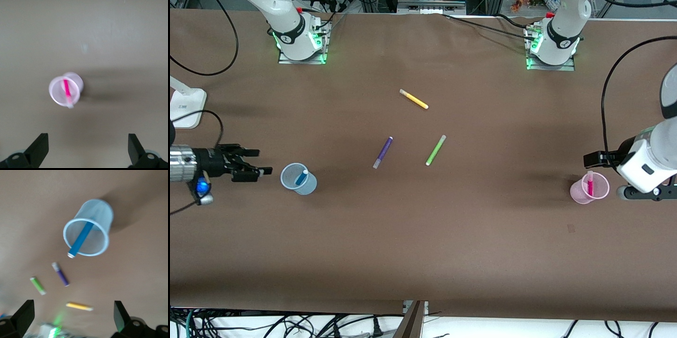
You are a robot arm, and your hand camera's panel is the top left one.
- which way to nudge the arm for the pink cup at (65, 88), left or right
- left
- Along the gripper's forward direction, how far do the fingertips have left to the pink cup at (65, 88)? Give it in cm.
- 29.0 cm
